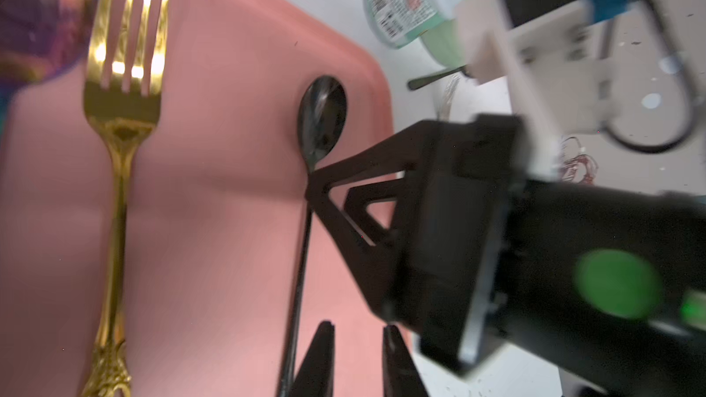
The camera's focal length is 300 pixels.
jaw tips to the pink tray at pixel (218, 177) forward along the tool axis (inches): 3
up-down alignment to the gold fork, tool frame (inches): up 2
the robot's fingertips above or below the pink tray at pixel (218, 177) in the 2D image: below
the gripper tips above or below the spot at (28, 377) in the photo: above
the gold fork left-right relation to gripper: left
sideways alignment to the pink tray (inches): left 3
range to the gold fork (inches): 5
